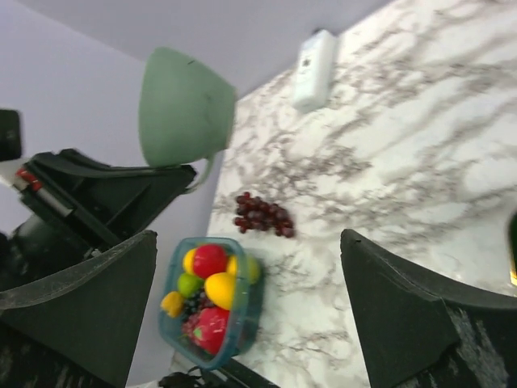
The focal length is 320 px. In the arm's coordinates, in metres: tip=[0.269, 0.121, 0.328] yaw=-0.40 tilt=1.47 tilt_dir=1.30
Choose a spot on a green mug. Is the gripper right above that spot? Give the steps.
Green mug: at (187, 103)
Spot straight below the gripper: (505, 311)
Error right in the picture ~ -0.046 m
Error up in the picture ~ 0.114 m
Picture right, in the arm's axes = (cos(yaw), sin(yaw)) = (cos(-0.40), sin(-0.40)) = (0.921, -0.389)
Picture up, in the arm's axes = (-sin(yaw), cos(yaw)) = (0.389, 0.921)
Move = error right * picture right + error up * picture up = -0.046 * (0.921, -0.389) + 0.114 * (0.389, 0.921) = (0.002, 0.123) m
New position = tip + move = (0.269, 0.121) + (0.002, 0.123) = (0.271, 0.244) m
Length of the move = sqrt(0.002**2 + 0.123**2) = 0.123 m
Lined up (within 0.02 m)? 0.123 >= 0.02, so no
